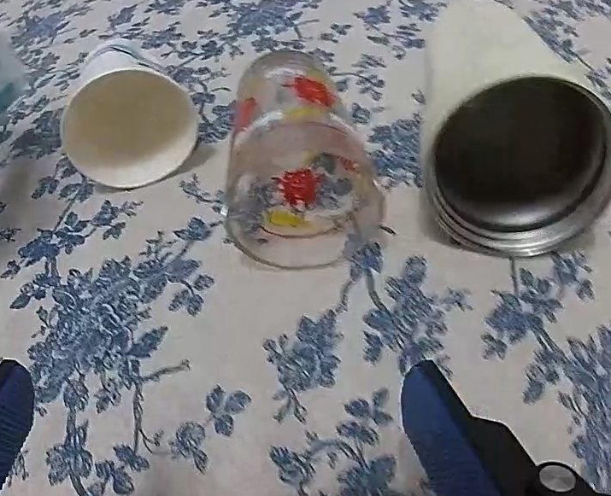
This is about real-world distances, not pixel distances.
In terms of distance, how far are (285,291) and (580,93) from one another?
15.3 centimetres

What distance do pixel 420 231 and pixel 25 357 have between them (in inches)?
7.56

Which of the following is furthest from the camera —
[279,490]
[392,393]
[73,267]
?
[73,267]

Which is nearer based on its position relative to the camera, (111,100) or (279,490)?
(279,490)

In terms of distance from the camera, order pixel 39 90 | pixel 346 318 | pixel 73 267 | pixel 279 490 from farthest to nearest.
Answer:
1. pixel 39 90
2. pixel 73 267
3. pixel 346 318
4. pixel 279 490

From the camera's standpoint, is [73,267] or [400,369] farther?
[73,267]

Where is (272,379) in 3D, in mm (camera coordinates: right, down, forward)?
(-12, 51, 202)

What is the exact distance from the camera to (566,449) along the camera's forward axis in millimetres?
174

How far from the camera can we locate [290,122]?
20.5 centimetres

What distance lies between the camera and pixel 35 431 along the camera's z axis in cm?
18.4

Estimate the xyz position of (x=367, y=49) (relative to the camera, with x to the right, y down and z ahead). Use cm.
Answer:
(4.9, -14.4, 36.7)

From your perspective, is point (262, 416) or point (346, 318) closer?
point (262, 416)

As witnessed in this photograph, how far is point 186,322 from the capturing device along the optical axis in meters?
0.220

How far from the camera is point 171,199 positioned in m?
0.270

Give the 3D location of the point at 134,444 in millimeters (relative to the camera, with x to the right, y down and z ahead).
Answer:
(-63, 76, 183)

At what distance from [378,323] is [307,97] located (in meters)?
0.101

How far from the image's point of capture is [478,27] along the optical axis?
0.782 ft

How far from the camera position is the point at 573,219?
0.224 meters

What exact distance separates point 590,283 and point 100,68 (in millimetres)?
262

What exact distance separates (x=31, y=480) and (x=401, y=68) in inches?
12.87

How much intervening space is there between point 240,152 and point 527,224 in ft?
0.452

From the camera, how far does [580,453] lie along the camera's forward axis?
0.566 feet

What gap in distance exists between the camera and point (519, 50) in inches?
7.70
